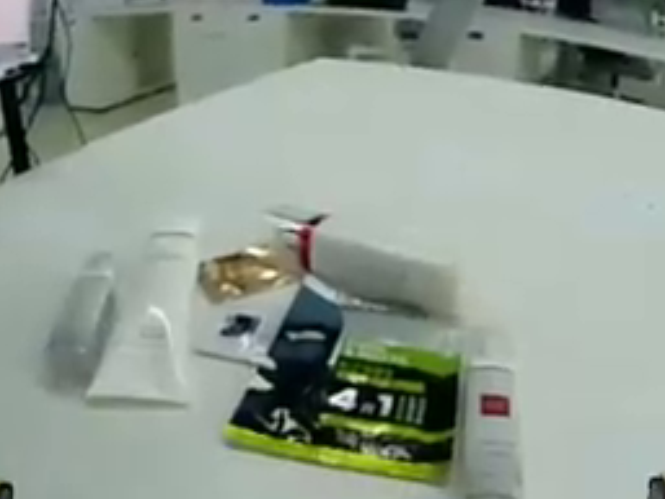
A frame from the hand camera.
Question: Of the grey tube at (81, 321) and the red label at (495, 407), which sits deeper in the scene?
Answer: the grey tube

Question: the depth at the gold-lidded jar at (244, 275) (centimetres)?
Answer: 41.3 cm

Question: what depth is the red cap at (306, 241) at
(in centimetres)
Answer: 40.5 cm

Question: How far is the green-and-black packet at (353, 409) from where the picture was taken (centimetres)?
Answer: 28.9 cm

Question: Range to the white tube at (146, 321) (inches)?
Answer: 13.1 in

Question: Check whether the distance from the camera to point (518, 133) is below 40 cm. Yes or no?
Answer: no

